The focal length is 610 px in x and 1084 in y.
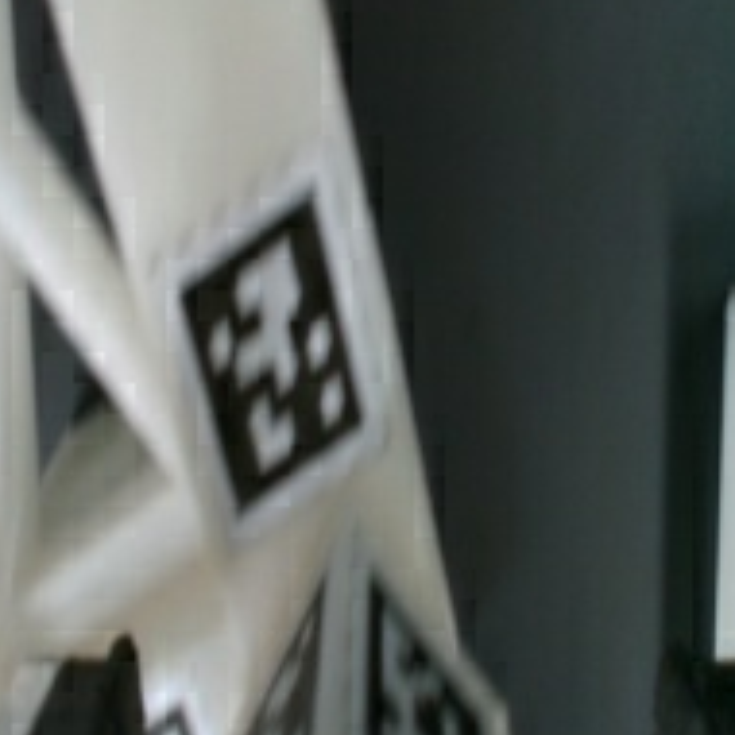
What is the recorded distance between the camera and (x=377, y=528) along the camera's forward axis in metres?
0.092

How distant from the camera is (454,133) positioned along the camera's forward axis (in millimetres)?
180

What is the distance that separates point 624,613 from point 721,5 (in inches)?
4.51

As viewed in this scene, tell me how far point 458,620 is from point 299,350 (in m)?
0.142

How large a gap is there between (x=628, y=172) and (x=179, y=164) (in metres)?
0.148

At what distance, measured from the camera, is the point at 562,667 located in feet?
0.719

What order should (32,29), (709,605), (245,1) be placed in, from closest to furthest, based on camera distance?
(245,1), (32,29), (709,605)

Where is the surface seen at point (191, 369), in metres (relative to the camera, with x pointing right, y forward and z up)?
(-0.025, 0.086, 0.000)

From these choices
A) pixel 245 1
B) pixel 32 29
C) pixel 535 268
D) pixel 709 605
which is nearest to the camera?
pixel 245 1

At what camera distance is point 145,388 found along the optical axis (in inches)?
3.69

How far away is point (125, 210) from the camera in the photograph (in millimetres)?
82

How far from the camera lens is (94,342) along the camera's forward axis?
0.093 m

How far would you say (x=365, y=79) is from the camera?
0.175 m

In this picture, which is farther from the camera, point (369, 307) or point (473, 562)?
point (473, 562)

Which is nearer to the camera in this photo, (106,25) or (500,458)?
(106,25)

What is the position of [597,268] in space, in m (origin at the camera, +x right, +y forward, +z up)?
(0.071, 0.191, 0.017)

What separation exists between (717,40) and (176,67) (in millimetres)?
165

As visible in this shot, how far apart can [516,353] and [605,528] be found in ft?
0.162

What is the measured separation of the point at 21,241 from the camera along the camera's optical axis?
0.091 meters

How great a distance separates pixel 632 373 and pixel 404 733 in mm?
154

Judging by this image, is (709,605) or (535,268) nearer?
(535,268)

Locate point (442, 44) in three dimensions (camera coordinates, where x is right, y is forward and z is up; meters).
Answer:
(0.021, 0.175, 0.052)

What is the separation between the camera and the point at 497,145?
18.1 cm
